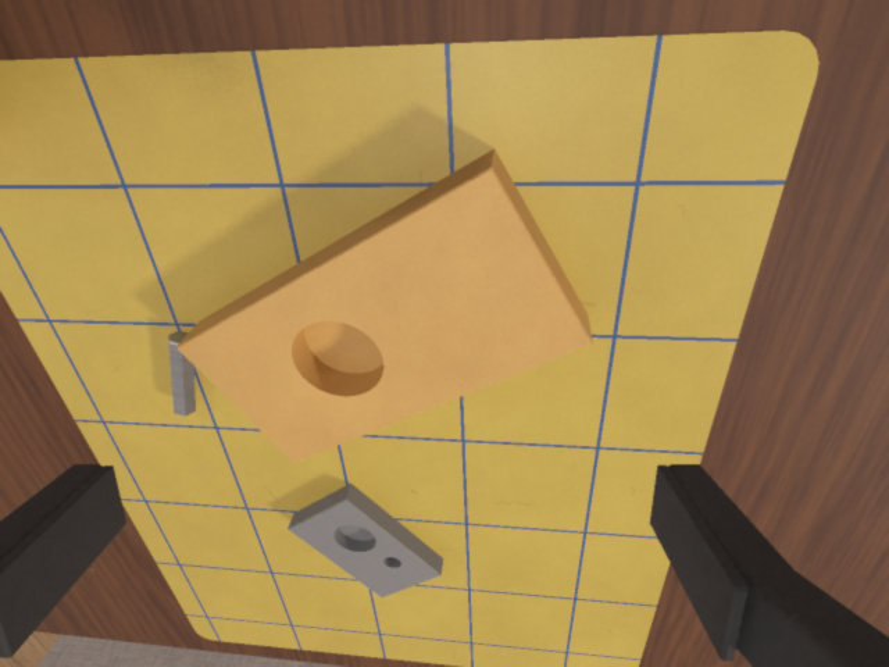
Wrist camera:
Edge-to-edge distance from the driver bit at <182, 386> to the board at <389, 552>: 6.8 cm
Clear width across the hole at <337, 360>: 3.1 cm
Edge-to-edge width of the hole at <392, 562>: 0.8 cm
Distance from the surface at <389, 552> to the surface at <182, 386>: 11.6 cm
